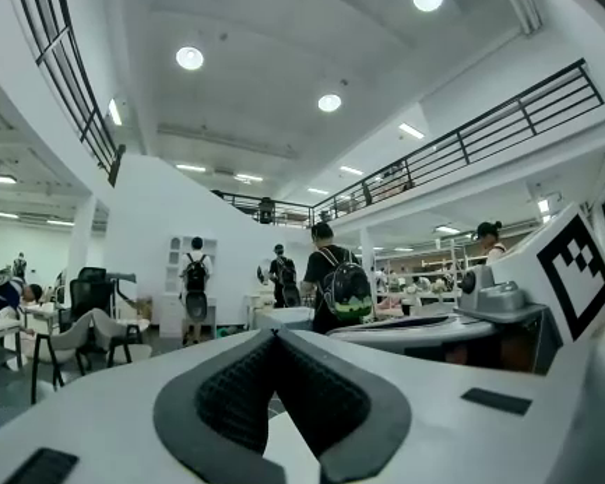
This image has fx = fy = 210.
Distance of the spot at pixel (292, 168) from the lens? Answer in feet. Use a full sentence.
Answer:
From the lens, the spot at pixel (292, 168) is about 30.8 ft away.
I'd like the distance from the camera to the spot at pixel (120, 165). Answer in feet. Use a full sentence.
Answer:
The spot at pixel (120, 165) has a depth from the camera of 11.7 ft.
How far back from the spot at pixel (80, 207) is the spot at pixel (306, 189) along the optical axis? Answer in feet. Use a full sentence.
Answer:
How much farther the spot at pixel (306, 189) is than the spot at pixel (80, 207) from the camera: 27.6 ft.
